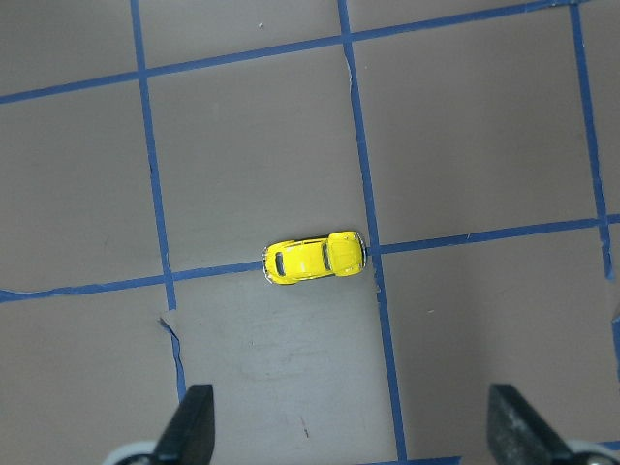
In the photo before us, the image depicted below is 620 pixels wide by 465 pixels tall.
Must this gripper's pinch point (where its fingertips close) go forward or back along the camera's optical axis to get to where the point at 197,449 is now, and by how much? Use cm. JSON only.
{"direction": "back", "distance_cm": 3.5}

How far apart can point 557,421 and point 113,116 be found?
1.978 feet

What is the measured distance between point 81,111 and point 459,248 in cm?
45.5

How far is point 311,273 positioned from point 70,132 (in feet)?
1.050

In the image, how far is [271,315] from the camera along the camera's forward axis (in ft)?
1.657

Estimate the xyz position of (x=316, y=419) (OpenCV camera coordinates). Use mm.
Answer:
(4, 207, 501)

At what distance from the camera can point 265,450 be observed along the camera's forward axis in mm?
502

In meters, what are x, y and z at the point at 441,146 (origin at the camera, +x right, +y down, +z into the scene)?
(0.144, -0.098, 0.502)

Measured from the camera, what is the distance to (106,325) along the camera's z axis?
50.9cm

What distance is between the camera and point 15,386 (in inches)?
20.08

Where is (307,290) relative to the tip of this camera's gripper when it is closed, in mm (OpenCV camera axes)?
(-18, 5, 345)

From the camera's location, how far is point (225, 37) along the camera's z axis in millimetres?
509

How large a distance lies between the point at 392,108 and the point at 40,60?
0.408m

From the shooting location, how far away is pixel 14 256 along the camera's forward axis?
1.680 feet

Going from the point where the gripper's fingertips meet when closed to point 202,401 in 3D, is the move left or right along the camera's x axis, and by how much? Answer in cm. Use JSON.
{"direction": "left", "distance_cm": 4.5}

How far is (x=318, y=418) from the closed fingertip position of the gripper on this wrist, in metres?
0.372

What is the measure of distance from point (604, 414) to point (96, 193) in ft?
2.030

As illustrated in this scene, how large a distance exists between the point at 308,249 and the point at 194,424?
356mm

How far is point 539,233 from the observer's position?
49.8 cm

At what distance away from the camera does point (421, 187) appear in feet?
1.648

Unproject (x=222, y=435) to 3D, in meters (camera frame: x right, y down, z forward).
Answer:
(-0.101, 0.226, 0.504)

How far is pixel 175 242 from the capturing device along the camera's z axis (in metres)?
0.508
